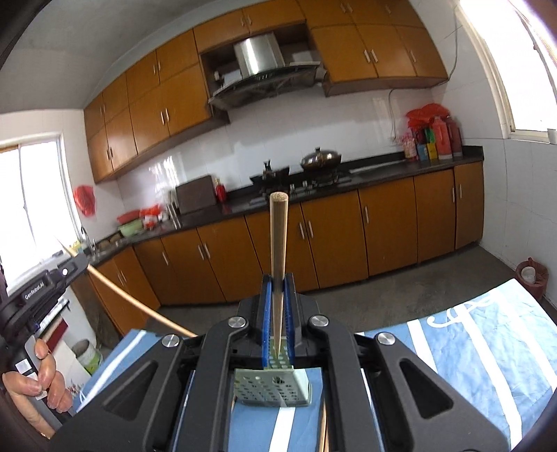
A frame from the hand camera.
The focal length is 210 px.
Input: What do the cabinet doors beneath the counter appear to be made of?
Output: Brown wood or wood veneer
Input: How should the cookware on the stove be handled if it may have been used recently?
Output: Treat it as hot and lift it only by its handles with suitable heat protection.
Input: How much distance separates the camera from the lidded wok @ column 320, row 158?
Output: about 4.7 feet
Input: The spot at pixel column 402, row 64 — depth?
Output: about 3.6 feet
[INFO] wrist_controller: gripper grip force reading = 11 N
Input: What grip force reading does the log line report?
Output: 11 N
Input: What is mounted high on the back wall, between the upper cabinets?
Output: A range hood
